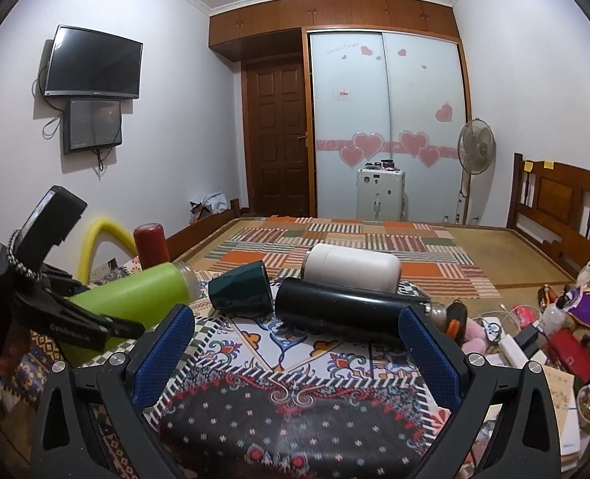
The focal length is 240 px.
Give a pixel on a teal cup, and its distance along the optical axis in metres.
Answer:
(241, 290), 0.327 metres

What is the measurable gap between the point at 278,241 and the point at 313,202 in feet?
3.984

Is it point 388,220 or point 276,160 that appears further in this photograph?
point 276,160

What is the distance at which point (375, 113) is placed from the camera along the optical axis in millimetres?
1888

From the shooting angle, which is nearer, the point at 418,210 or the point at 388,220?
the point at 388,220

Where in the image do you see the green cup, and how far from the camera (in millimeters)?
(129,294), 186 millimeters

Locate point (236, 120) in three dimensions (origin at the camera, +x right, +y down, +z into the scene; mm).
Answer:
(-737, -1488, 2743)

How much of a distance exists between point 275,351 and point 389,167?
6.036 ft

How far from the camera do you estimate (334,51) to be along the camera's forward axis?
5.722 ft

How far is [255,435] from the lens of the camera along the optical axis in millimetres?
161

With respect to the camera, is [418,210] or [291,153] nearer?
[418,210]

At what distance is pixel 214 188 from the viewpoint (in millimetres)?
2449

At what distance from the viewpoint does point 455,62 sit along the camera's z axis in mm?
1457

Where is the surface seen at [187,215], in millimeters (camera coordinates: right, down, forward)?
(-944, -208, 1991)

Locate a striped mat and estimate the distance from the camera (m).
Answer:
[342, 235], 1.193 m

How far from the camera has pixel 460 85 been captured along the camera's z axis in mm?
1542

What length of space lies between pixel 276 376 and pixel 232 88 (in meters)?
3.185

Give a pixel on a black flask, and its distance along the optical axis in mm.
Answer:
[342, 308], 268 mm

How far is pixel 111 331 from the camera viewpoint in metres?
0.144

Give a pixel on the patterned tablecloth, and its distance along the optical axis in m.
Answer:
(286, 424), 0.174 m

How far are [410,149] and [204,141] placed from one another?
1951mm

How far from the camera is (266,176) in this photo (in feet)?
9.665

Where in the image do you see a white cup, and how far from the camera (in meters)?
(351, 266), 0.325 meters
